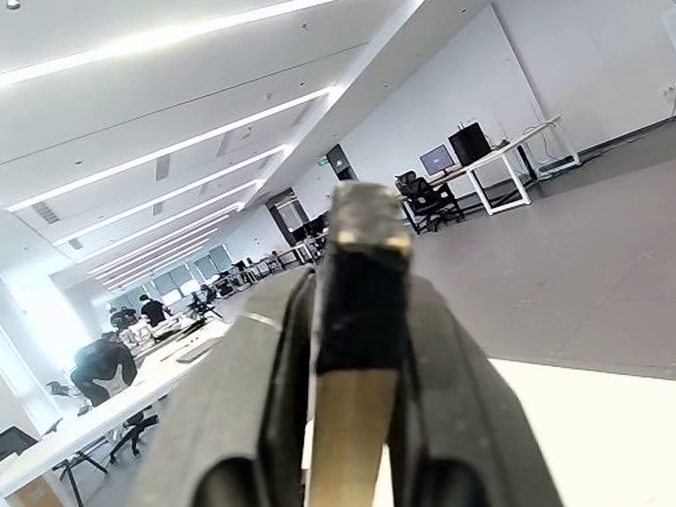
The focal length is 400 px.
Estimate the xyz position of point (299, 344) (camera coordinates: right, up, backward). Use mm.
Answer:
(-7, -17, -77)

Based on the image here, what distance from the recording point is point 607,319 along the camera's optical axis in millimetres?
1901

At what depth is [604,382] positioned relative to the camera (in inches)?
18.66

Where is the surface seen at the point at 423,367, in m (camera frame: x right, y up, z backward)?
(0.014, -0.018, -0.065)

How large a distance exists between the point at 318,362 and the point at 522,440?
0.033 m

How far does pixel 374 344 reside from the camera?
67 mm

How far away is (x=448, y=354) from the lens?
0.067 metres

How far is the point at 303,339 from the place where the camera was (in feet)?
0.260

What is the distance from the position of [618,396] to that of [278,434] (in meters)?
0.520

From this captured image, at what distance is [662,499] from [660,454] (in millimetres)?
49

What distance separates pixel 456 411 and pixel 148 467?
43 millimetres

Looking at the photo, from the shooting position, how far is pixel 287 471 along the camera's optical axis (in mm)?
64

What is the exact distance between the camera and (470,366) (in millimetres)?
66

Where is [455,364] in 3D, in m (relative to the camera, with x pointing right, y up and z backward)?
(0.019, -0.018, -0.066)

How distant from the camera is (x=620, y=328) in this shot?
1784 mm

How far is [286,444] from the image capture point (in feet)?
0.203
